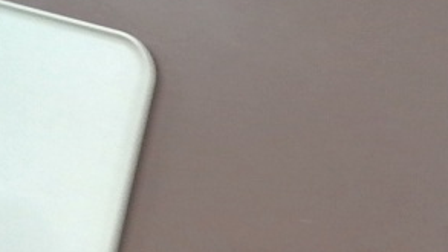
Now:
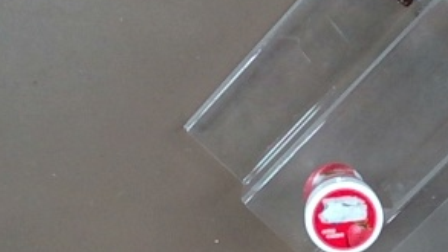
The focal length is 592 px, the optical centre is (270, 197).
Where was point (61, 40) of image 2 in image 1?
[389, 86]
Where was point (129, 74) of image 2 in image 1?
[442, 151]
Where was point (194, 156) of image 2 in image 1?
out of view
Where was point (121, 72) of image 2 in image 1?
[435, 146]
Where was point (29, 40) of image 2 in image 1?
[355, 71]
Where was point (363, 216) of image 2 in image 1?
out of view
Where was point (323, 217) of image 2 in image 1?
out of view
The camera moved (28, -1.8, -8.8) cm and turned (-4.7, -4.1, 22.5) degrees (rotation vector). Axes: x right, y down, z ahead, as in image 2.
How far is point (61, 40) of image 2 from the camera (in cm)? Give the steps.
In image 1: (389, 86)
Lens distortion: small
With the camera's turn undone = (389, 86) rotated by (4.7, 4.1, -22.5) degrees = (372, -13)
Disparity in x = 372 − 61 = 311 px
Pixels from centre = 372 − 270 = 102 px
Depth = (focal length × move right − pixels from centre × move ahead) ÷ disparity = (592 × 28 − 102 × (-8.8)) ÷ 311 = (16576 − (-897.6)) ÷ 311 = 17473.6 ÷ 311 = 56.2 cm
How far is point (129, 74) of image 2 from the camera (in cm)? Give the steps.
In image 1: (442, 151)
Lens distortion: small
With the camera's turn undone = (442, 151) rotated by (4.7, 4.1, -22.5) degrees = (449, 28)
Disparity in x = 449 − 129 = 320 px
Pixels from centre = 449 − 270 = 179 px
Depth = (focal length × move right − pixels from centre × move ahead) ÷ disparity = (592 × 28 − 179 × (-8.8)) ÷ 320 = (16576 − (-1575.2)) ÷ 320 = 18151.2 ÷ 320 = 56.7 cm
